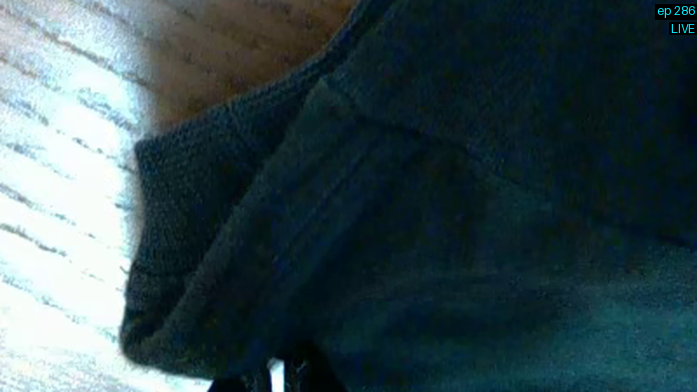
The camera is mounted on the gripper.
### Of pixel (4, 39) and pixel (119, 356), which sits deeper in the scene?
pixel (119, 356)

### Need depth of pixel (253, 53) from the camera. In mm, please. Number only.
77

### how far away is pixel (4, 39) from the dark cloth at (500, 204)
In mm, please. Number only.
76

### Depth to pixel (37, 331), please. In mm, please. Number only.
93

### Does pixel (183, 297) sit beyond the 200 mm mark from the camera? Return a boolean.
False

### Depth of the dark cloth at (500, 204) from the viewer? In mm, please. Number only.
88

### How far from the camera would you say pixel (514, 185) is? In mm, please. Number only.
88

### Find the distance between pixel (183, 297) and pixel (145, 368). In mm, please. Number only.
19

